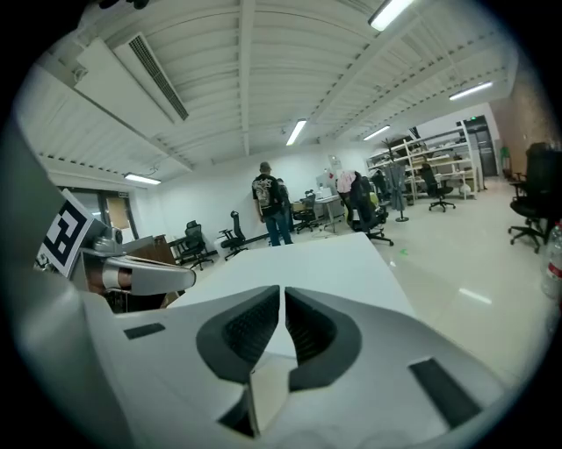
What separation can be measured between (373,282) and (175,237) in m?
5.057

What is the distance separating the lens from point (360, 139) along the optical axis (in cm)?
423.0

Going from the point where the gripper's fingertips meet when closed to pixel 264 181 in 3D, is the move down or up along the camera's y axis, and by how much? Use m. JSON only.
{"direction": "up", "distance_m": 0.685}

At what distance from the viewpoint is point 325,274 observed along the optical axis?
0.417 metres

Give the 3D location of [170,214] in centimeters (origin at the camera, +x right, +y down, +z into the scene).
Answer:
(-362.5, -28.3, 356.3)

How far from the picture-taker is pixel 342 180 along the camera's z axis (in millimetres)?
1541

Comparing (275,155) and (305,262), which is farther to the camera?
(275,155)

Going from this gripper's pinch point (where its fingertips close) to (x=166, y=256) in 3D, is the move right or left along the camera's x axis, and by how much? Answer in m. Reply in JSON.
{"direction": "left", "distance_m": 1.338}

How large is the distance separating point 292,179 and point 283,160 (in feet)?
2.227

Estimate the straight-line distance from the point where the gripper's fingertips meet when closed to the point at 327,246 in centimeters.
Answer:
55.7

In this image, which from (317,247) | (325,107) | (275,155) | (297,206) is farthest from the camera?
(275,155)

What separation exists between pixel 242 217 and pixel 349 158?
435.6 cm

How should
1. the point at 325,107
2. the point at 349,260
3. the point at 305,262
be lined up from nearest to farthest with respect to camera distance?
the point at 349,260 → the point at 305,262 → the point at 325,107

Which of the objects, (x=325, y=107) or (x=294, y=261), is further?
(x=325, y=107)

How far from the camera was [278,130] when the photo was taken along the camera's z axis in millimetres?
3087

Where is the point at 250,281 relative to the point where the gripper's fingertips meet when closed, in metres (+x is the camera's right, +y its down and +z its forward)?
(-0.119, 0.183, 0.391)

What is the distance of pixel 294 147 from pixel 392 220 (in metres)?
3.571

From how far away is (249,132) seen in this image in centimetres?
287.3

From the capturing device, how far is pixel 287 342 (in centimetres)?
21.2

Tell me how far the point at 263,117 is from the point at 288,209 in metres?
2.331

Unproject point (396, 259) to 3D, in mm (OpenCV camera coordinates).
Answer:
(1367, 433, 1266)

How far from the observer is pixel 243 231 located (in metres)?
4.096

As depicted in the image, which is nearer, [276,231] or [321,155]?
[276,231]

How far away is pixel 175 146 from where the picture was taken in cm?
222.2

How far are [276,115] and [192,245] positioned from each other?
3786 millimetres

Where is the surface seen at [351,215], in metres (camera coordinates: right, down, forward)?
(0.979, -0.110, 1.739)

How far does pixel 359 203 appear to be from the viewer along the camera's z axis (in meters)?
1.577
